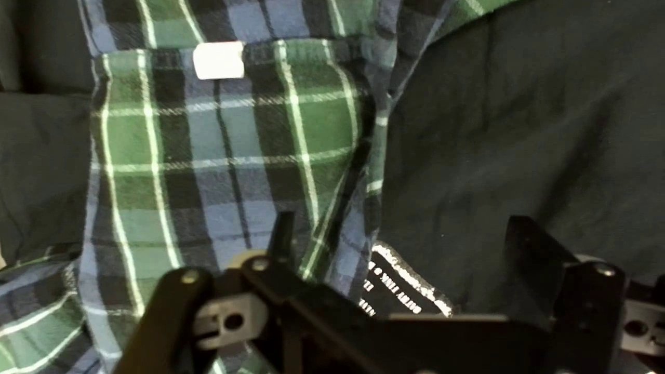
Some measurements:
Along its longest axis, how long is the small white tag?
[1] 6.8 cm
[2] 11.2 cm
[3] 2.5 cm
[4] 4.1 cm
[3]
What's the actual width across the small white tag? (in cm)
1.7 cm
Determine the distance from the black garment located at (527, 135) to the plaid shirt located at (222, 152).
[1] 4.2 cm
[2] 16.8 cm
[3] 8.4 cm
[2]
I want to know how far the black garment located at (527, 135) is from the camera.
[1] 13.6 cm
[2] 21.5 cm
[2]
